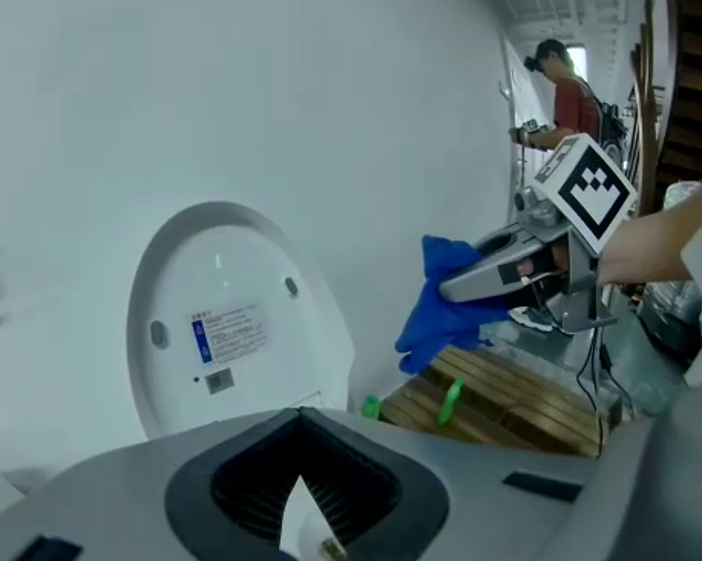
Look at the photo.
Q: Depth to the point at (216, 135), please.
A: ~37.1cm
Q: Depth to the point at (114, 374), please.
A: ~30.8cm
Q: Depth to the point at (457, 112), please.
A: ~96.0cm
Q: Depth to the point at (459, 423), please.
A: ~94.0cm
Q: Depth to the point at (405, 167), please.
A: ~77.5cm
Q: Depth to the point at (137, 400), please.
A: ~22.9cm
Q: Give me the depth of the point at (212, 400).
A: ~35.4cm
